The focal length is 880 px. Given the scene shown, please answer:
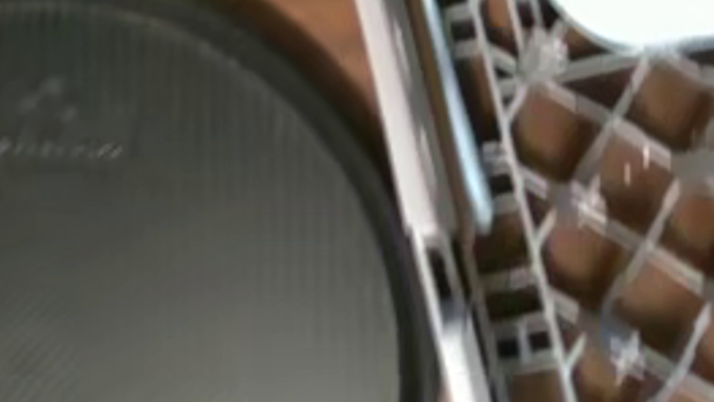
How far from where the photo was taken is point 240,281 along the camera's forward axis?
39.6cm

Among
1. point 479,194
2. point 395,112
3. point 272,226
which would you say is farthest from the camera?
point 272,226

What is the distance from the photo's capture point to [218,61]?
15.64 inches

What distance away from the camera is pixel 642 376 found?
373mm

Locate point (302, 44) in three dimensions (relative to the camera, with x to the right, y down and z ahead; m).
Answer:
(-0.024, -0.071, 0.397)

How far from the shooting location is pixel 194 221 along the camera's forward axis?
398 mm

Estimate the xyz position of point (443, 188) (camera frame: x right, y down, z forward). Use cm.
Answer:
(3.3, -0.5, 33.0)

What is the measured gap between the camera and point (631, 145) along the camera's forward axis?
370 mm

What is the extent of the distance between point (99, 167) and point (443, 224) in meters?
0.17

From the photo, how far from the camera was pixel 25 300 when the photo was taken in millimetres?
408

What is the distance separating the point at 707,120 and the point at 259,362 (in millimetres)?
221

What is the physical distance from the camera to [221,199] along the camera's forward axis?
39.7 centimetres

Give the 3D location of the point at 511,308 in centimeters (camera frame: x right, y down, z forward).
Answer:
(6.6, 4.5, 37.4)

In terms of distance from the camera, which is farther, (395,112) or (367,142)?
(367,142)

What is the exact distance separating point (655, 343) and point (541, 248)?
0.06 m

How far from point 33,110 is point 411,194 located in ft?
0.68

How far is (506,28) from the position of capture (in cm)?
37.3

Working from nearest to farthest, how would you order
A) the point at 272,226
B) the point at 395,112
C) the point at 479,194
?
the point at 395,112
the point at 479,194
the point at 272,226

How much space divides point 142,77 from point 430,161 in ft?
0.52

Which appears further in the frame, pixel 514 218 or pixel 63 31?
pixel 63 31

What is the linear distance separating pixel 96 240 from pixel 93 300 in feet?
0.09

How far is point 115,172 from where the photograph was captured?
403mm

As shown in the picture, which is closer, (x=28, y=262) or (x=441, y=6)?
(x=441, y=6)
